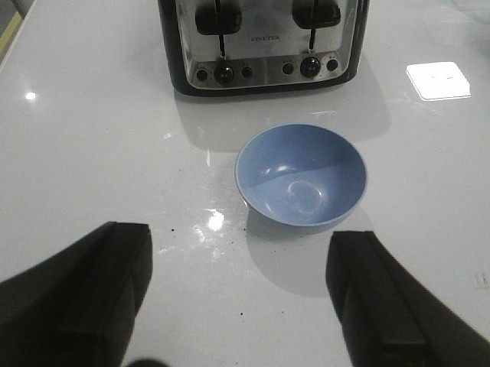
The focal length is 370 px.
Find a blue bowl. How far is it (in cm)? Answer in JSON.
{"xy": [300, 173], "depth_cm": 44.0}
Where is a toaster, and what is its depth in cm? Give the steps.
Position in the image: (228, 47)
Opposite edges: (165, 48), (360, 48)
Apparent span = 360 - 165 = 195 px
Real span ≈ 25.4 cm
Distance = focal length · real span / apparent span = 370 · 25.4 / 195 = 48.2 cm
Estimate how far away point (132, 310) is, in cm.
9.3
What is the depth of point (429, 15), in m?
0.665
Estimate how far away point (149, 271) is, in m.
0.111
